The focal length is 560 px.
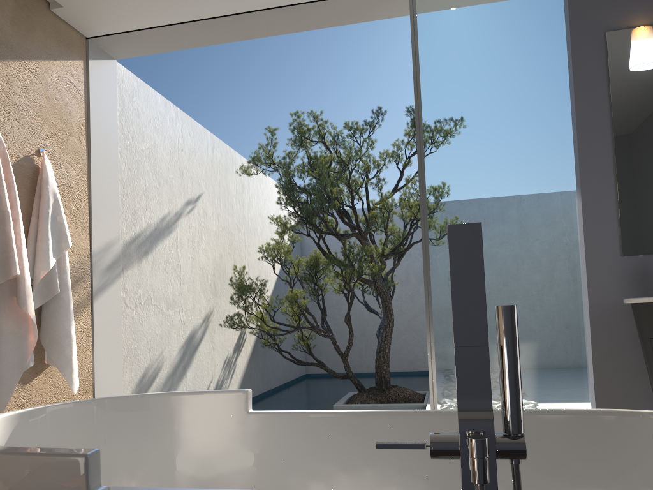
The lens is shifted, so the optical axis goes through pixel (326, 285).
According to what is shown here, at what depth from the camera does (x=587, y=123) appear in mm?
3183

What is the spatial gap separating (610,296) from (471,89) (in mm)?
1465

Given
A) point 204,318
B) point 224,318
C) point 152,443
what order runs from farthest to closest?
point 224,318, point 204,318, point 152,443

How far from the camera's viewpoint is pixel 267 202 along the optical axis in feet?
26.2

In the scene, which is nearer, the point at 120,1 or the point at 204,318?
the point at 120,1

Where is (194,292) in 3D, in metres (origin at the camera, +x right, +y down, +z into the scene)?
(-1.29, 0.06, 5.50)

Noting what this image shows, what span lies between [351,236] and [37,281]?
337 centimetres

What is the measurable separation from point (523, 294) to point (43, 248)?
284cm

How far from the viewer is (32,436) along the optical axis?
1671 millimetres

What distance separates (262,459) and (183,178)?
160 inches

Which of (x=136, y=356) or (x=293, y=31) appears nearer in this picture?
(x=293, y=31)

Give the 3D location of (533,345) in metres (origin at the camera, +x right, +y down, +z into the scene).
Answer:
(1.21, 0.35, 3.30)

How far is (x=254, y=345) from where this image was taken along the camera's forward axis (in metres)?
7.13

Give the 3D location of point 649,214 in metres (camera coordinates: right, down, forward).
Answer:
(1.77, -0.39, 3.08)

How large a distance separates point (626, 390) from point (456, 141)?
1.72 metres

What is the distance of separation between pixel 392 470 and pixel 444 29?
282 cm

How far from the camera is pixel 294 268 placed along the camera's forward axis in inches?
262

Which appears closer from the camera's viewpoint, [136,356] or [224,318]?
[136,356]

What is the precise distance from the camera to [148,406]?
1.91m

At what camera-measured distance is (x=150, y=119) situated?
4.84 metres

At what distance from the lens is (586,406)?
10.6 ft

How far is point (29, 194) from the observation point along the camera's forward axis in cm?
337

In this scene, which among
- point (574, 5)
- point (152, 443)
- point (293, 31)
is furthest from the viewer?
point (293, 31)
